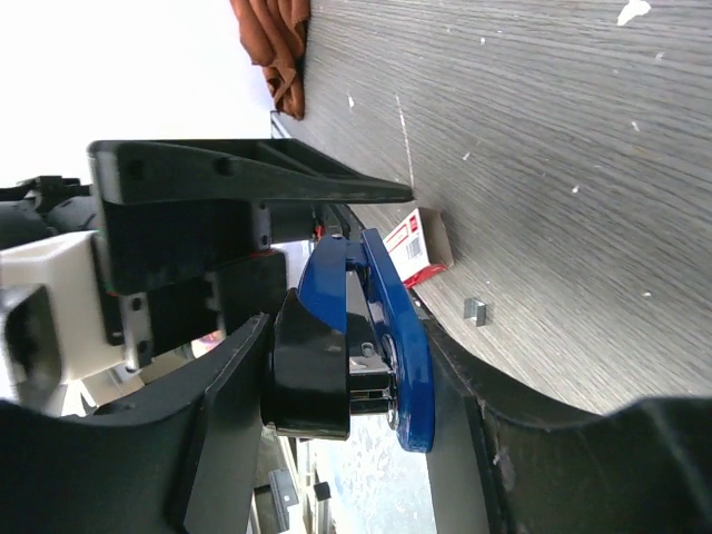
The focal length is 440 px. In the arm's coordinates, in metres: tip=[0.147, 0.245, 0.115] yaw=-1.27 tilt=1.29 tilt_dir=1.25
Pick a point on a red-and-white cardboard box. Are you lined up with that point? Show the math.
Red-and-white cardboard box: pixel (418, 245)
Where the gripper would land, going straight down: (580, 291)
Error right in the image: about -0.112 m
Error up in the image: about -0.003 m
Image right, in the arm's axes = (cos(yaw), sin(yaw)) = (cos(-1.27), sin(-1.27)) = (0.296, -0.955)
Image up, in the arm's axes = (-sin(yaw), cos(yaw)) = (0.955, 0.296)
Move = error right * image right + error up * image up = -0.112 * (0.296, -0.955) + (-0.003) * (0.955, 0.296) = (-0.036, 0.106) m
Goal = tip + move = (0.147, 0.245) + (-0.036, 0.106) = (0.111, 0.351) m
Length of the move = sqrt((-0.036)^2 + 0.106^2) = 0.112 m
Lined up (within 0.02 m)? 0.112 >= 0.02, so no
